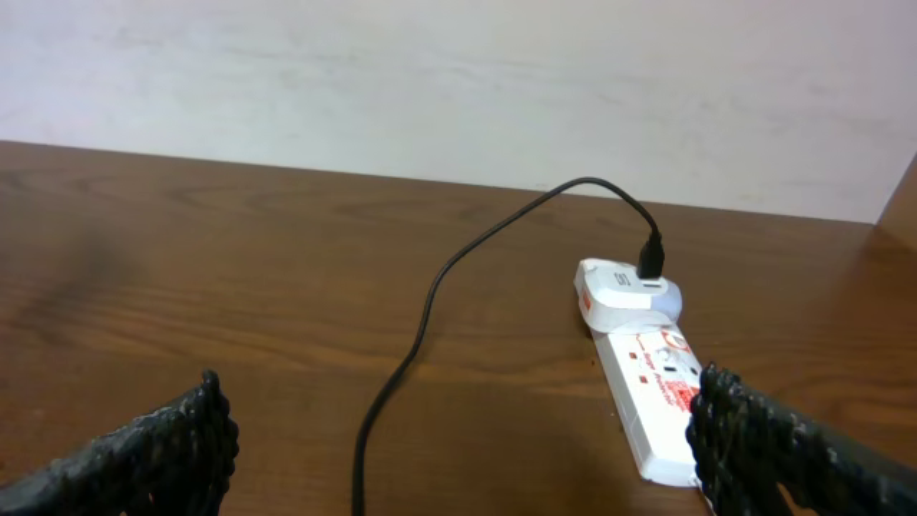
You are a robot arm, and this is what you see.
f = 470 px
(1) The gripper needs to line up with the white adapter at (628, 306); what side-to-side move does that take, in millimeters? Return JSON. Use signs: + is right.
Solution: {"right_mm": 123}
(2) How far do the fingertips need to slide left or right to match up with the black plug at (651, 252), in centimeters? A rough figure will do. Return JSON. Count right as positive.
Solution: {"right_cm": 14}
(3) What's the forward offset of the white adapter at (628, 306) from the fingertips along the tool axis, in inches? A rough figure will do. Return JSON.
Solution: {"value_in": 9}
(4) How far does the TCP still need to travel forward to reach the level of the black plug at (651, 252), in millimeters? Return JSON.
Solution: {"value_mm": 239}
